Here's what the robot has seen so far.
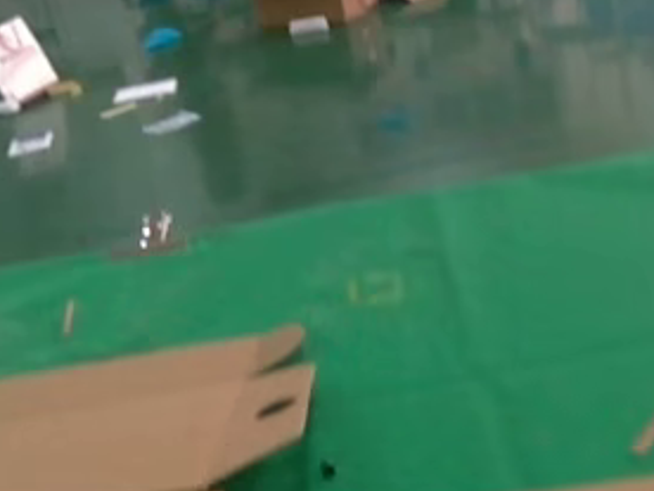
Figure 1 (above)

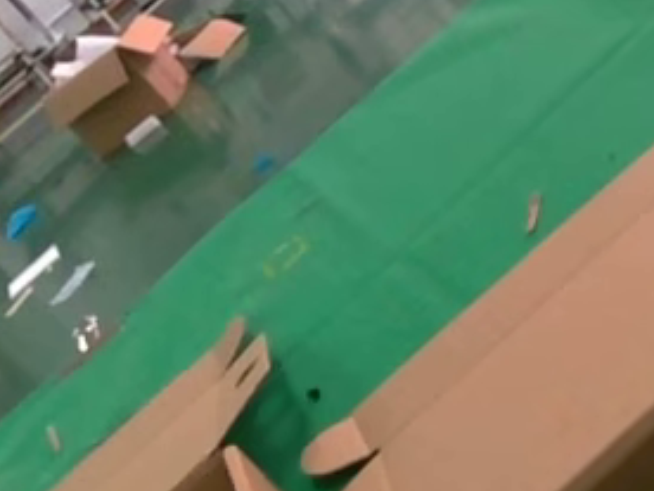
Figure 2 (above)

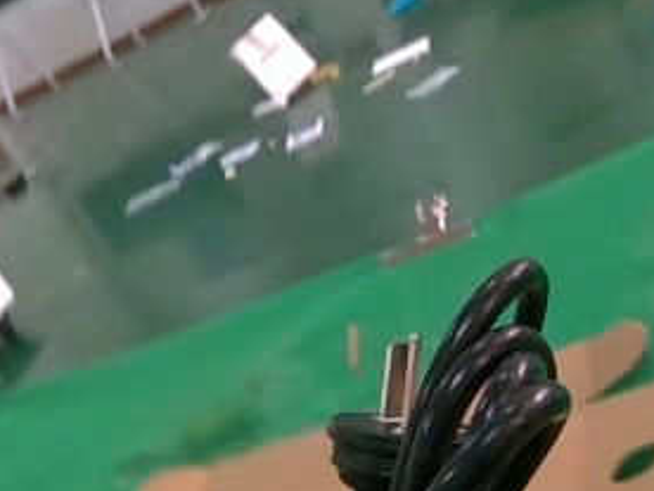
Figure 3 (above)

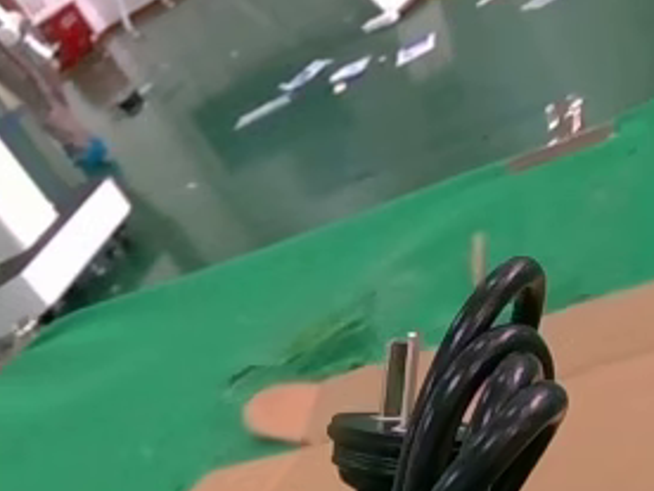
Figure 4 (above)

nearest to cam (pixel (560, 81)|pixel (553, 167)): Pixel (553, 167).
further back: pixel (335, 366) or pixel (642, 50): Pixel (642, 50).
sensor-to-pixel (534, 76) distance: 110 in.
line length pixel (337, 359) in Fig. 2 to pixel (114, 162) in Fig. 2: 165 in.
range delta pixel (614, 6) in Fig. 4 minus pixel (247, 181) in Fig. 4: -20 in.
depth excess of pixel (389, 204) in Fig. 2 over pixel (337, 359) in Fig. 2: 4 in.
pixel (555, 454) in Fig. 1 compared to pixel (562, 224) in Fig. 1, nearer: Pixel (555, 454) in Fig. 1.
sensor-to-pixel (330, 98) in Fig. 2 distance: 137 in.
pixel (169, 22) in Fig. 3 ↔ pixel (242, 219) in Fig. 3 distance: 187 in.
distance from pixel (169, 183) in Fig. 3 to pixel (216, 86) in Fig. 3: 55 in.
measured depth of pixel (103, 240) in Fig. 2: 151 in.
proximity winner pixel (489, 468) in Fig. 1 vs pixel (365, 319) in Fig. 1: Pixel (489, 468) in Fig. 1.
